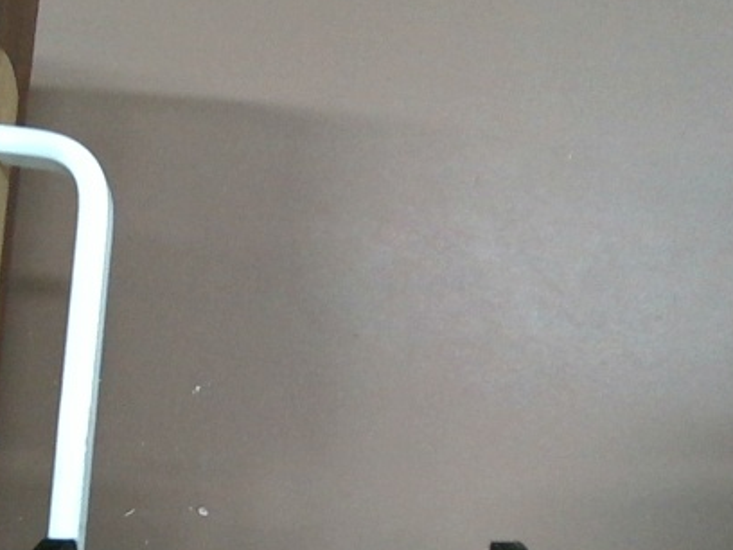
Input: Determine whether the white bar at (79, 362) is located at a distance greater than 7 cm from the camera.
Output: yes
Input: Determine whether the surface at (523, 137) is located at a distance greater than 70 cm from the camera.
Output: no
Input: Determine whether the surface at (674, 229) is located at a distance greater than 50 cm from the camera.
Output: no
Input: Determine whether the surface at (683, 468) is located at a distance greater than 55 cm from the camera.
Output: no
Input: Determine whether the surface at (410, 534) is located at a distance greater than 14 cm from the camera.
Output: yes
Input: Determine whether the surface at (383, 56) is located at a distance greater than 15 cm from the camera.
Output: yes
